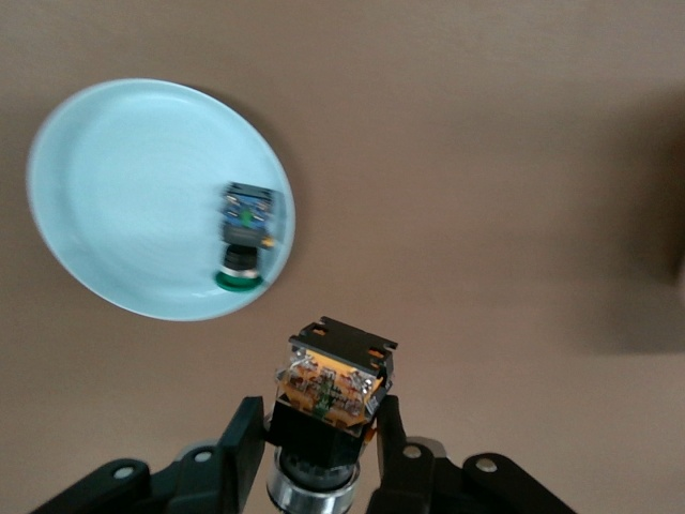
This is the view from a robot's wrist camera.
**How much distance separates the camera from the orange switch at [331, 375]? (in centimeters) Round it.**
About 13 centimeters

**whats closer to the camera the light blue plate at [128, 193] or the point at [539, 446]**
The light blue plate at [128, 193]

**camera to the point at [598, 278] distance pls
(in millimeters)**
About 379 millimeters

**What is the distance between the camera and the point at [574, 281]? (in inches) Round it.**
About 15 inches

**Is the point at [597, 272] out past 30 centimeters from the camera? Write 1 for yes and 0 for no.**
1

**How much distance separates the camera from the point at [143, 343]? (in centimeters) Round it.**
About 37 centimeters

